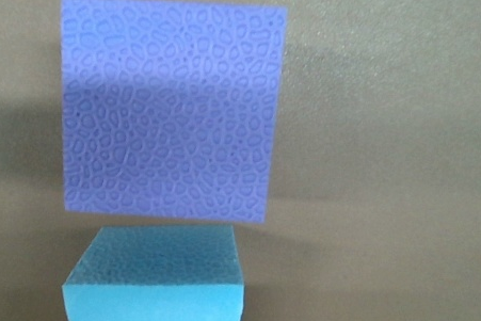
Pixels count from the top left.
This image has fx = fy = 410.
Edge to edge, the purple block at (170, 83) spans 5.7 centimeters.
The z-distance from the camera to the blue block at (154, 293) is 12.4 centimeters.
